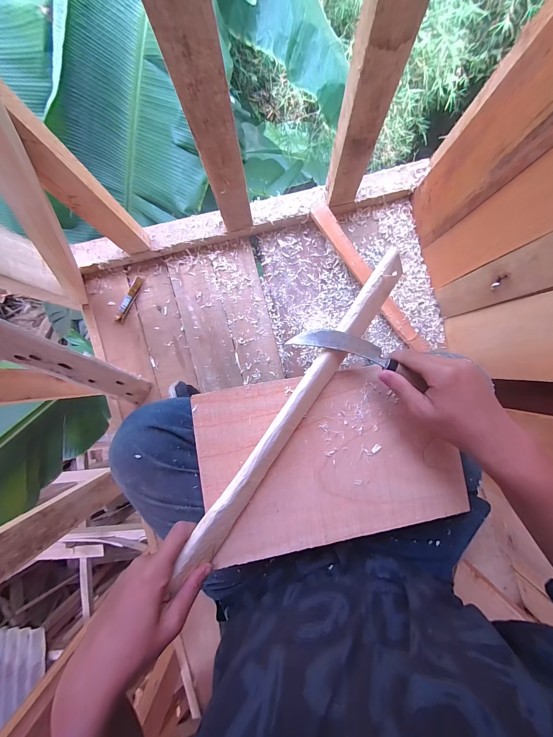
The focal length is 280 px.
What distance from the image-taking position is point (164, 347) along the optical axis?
58.1cm

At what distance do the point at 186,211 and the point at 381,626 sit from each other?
1196 mm

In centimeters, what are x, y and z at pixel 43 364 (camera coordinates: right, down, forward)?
(-31.4, -0.5, 37.2)

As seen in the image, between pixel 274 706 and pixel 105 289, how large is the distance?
65.7 cm

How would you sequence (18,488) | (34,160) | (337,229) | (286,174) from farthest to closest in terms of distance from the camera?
(286,174)
(18,488)
(337,229)
(34,160)

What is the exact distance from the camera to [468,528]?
41.8 cm

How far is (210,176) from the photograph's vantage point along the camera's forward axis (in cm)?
39.3

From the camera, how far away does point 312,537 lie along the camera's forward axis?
1.098ft

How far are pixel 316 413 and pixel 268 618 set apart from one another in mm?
221

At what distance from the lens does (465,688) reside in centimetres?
18.5

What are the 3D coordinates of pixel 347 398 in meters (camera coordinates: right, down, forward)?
(0.089, 0.038, 0.349)

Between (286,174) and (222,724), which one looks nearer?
(222,724)

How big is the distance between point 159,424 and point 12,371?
0.252m

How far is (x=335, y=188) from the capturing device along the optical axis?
0.485 meters

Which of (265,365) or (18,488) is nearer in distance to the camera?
(265,365)

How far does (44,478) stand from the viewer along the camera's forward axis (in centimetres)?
83.7

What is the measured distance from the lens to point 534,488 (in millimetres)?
250

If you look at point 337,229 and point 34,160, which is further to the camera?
point 337,229

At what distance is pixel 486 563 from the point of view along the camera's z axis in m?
0.589

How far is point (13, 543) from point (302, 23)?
5.398 ft

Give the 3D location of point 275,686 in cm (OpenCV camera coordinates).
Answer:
(-0.1, 24.2, 21.1)

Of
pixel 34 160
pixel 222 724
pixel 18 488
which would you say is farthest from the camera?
pixel 18 488

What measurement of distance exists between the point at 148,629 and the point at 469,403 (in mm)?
356
